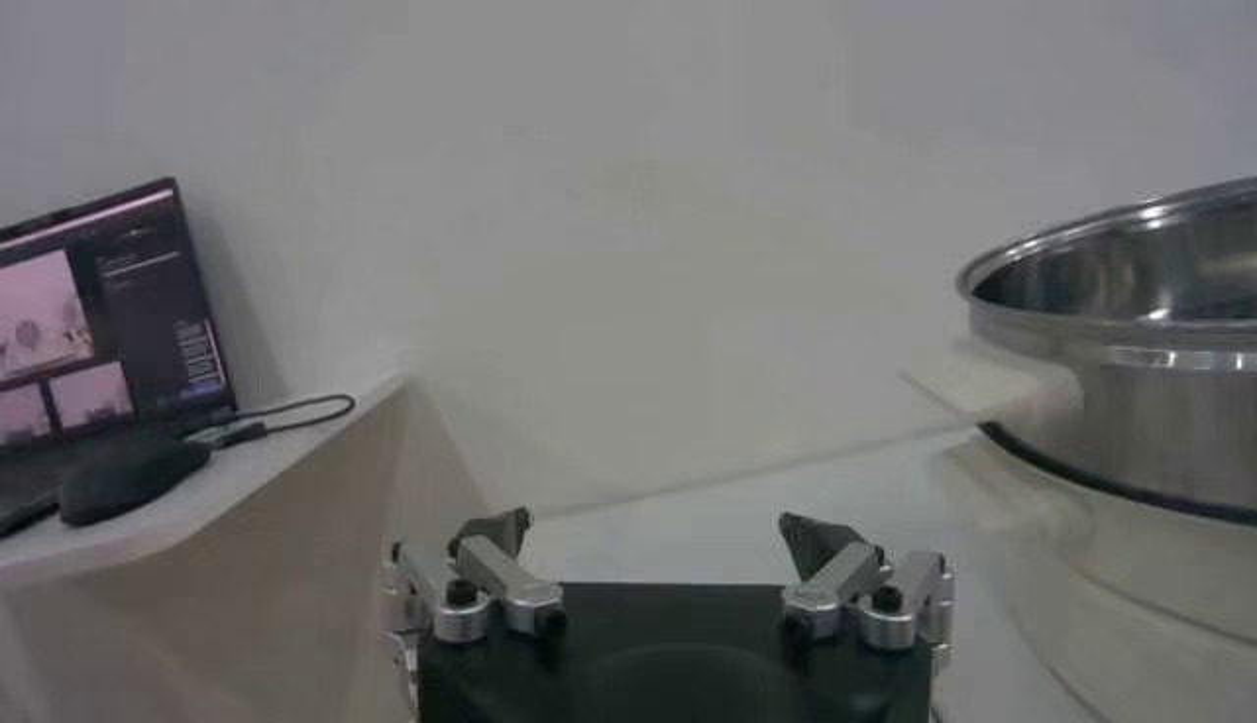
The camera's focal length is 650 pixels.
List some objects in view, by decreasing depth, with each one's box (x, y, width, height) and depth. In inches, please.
1. black laptop: [0, 179, 236, 357], 27.3 in
2. black cable: [192, 393, 165, 57], 22.3 in
3. black computer mouse: [59, 440, 153, 87], 17.3 in
4. white electric pot: [907, 342, 350, 381], 10.8 in
5. stainless steel steamer pot: [925, 179, 332, 344], 9.6 in

